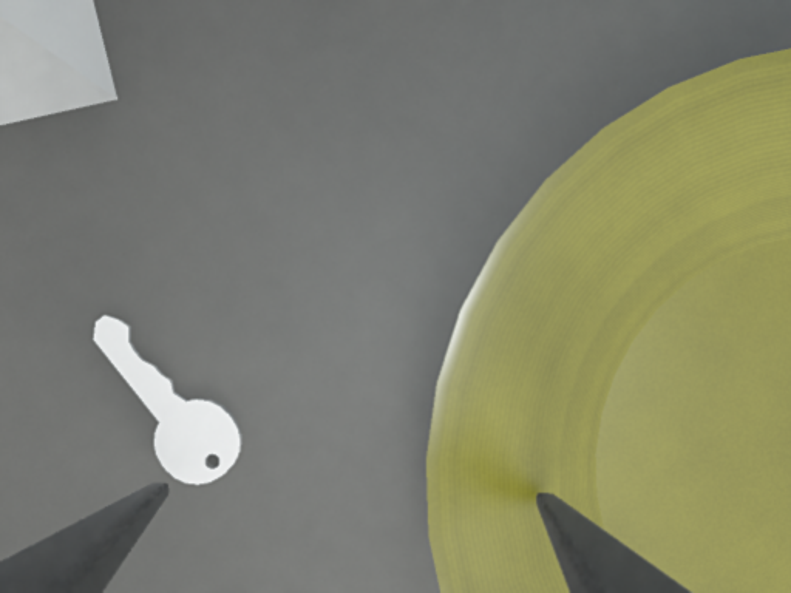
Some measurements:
Prompt: How far is the key from my fingertips?
(a) 3 cm
(b) 5 cm
(c) 2 cm
(d) 1 cm
Response: b

Prompt: What left-right shift would put the TCP in line with the spot at pixel (x=595, y=170)?
(a) left: 6 cm
(b) right: 6 cm
Response: b

Prompt: Where does the spot at pixel (x=37, y=284) sit laterally compared with the fingertips?
(a) right: 8 cm
(b) left: 8 cm
Response: b

Prompt: by how far is the spot at pixel (x=37, y=284) above or below the gripper axis in the wrist cam image
(a) down: 5 cm
(b) up: 5 cm
Response: b

Prompt: Sideways distance, fingertips to the spot at pixel (x=765, y=218)?
(a) left: 10 cm
(b) right: 10 cm
Response: b

Prompt: how much further does the gripper need to advance to be level with the spot at pixel (x=765, y=218)
Response: 2 cm.

